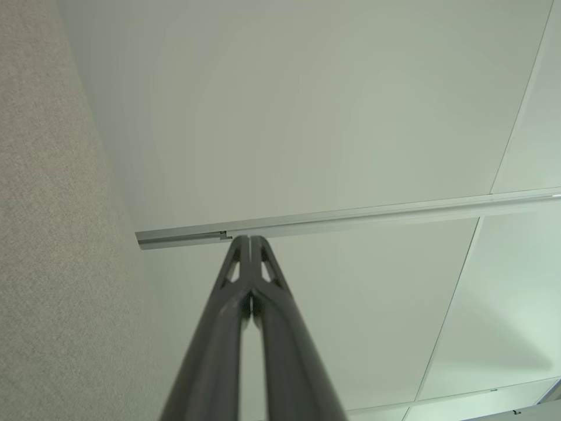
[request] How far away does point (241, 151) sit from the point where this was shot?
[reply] Point (241, 151) has a depth from the camera of 27.6 inches.
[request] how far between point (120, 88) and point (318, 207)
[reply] Straight-line distance, point (120, 88) to point (318, 207): 22.1 inches.
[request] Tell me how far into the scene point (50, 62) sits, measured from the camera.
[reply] From the look of it, point (50, 62) is 10.3 inches from the camera.
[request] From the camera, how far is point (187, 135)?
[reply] The range from the camera to point (187, 135) is 25.9 inches.
